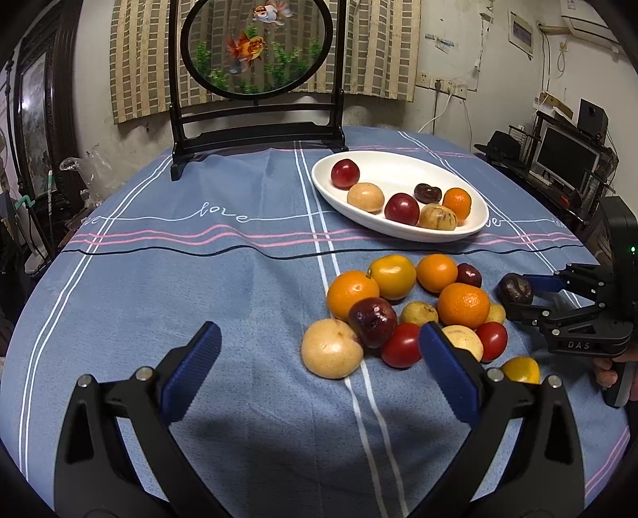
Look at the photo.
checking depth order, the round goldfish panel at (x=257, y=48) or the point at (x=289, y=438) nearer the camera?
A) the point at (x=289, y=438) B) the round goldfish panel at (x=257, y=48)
A

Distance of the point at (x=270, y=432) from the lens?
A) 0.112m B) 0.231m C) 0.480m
A

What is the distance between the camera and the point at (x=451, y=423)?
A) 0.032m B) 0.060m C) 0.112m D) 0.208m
C

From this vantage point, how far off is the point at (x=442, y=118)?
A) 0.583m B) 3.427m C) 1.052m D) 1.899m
C

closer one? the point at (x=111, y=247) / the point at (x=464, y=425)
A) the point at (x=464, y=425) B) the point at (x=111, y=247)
A

